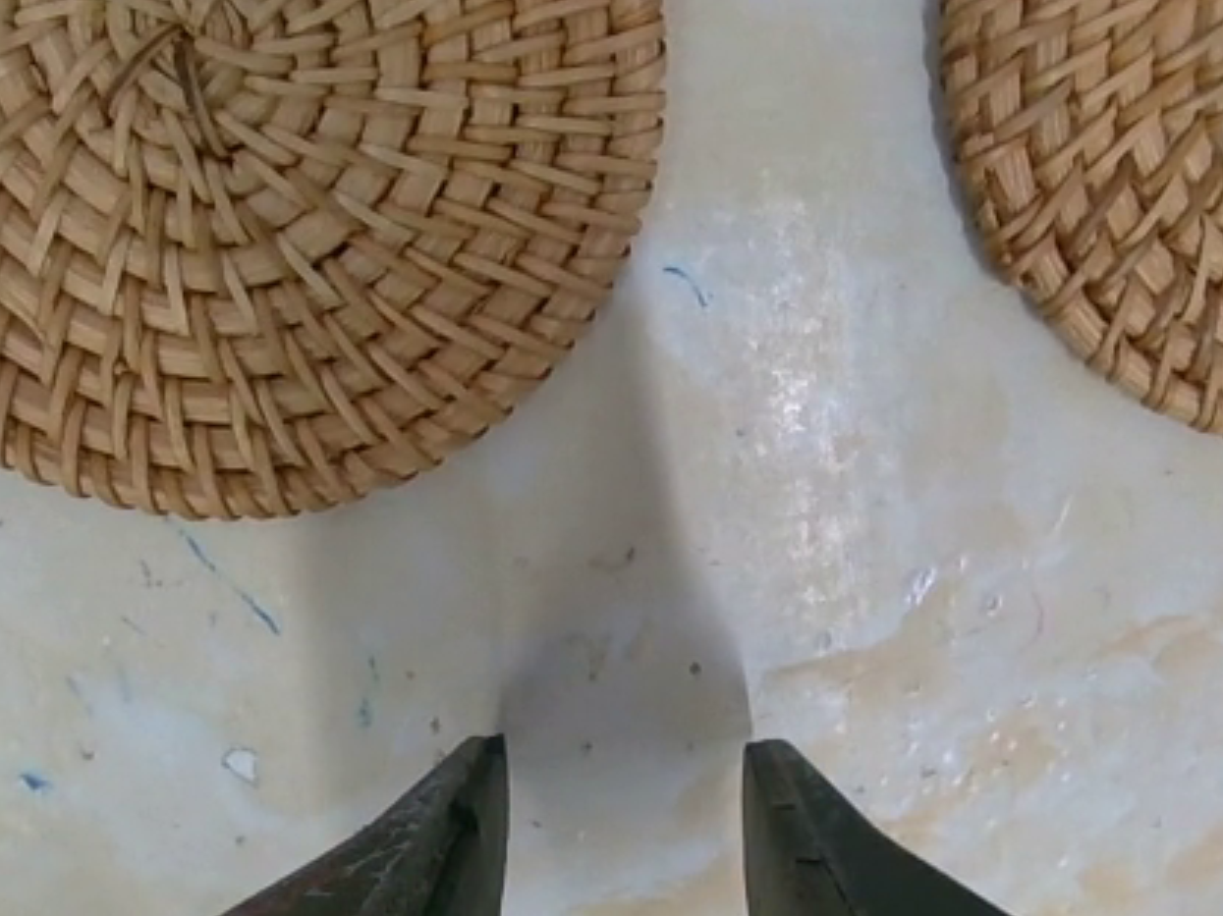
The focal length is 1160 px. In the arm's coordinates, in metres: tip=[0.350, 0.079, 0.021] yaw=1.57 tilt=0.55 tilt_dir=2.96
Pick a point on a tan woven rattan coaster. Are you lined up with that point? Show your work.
Tan woven rattan coaster: pixel (213, 195)
Spot straight below the gripper: (620, 737)
Gap right in the image ≈ -0.043 m
Gap up in the image ≈ 0.068 m
Image right, in the arm's axes = (cos(yaw), sin(yaw)) = (cos(1.57), sin(1.57)) = (0.001, 1.000)
Image up, in the arm's axes = (-sin(yaw), cos(yaw)) = (-1.000, 0.001)
Move = gap right · image right + gap up · image up = -0.043 · (0.001, 1.000) + 0.068 · (-1.000, 0.001) = (-0.068, -0.043) m
Target = tip + move = (0.350, 0.079) + (-0.068, -0.043) = (0.282, 0.036) m
Length of the move = √((-0.068)² + (-0.043)²) = 0.080 m
Lined up (within 0.02 m)? 0.080 ≥ 0.02, so no
